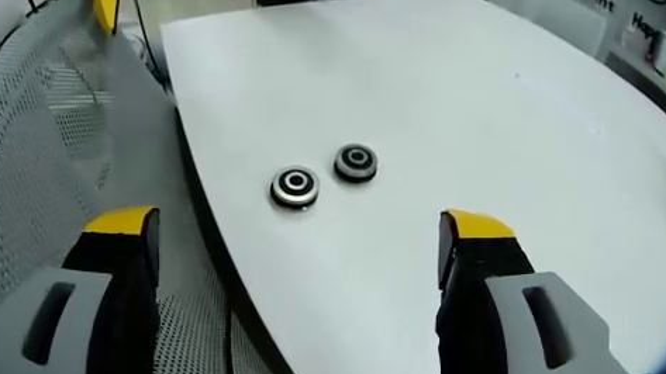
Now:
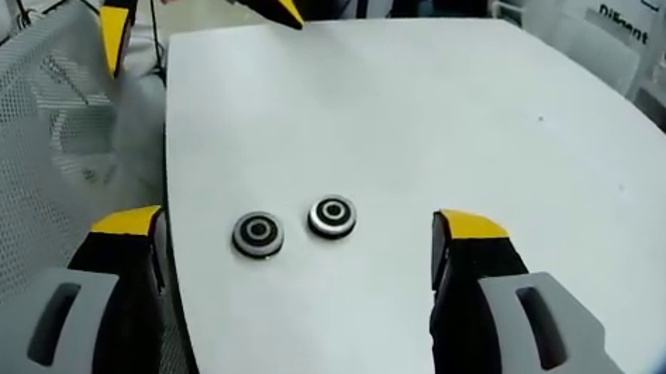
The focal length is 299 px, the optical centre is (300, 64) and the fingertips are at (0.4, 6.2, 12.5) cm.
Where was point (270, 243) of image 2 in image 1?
[308, 192]
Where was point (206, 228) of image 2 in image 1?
[241, 186]
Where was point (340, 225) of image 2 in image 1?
[364, 169]
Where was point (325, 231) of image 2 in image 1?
[353, 175]
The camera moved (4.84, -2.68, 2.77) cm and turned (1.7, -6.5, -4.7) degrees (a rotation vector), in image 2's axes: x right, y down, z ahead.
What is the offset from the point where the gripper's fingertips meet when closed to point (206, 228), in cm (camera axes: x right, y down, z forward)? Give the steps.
Match in image 1: (241, 186)
Lens distortion: too large to triangulate
Depth ≈ 22.8 cm
Right of the camera ≈ -8.4 cm
Down from the camera ≈ 14.7 cm
From the fingertips = (right, down, depth) - fingertips = (-8.4, 14.7, 22.8) - (0.4, 6.2, 12.5) = (-8.8, 8.5, 10.3) cm
Between the fingers? no
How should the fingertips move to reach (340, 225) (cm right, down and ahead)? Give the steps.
Match in image 1: (364, 169)
Lens distortion: large, but it mostly cancels out here
Corrected for the turn = (364, 169) rotated by (-1.7, 6.5, 4.7) degrees = (392, 189)
Disparity in x = 392 - 340 = 52 px
Pixels from centre = 392 - 300 = 92 px
Depth = (focal length · move right - pixels from centre · move ahead) / disparity = (299 · 4.84 - 92 · 2.77) / 52 = (1447.16 - 254.84) / 52 = 1192.32 / 52 = 22.9 cm
Right of the camera ≈ 3.5 cm
Down from the camera ≈ 14.0 cm
From the fingertips = (right, down, depth) - fingertips = (3.5, 14.0, 22.9) - (0.4, 6.2, 12.5) = (3.1, 7.8, 10.4) cm
Between the fingers? no
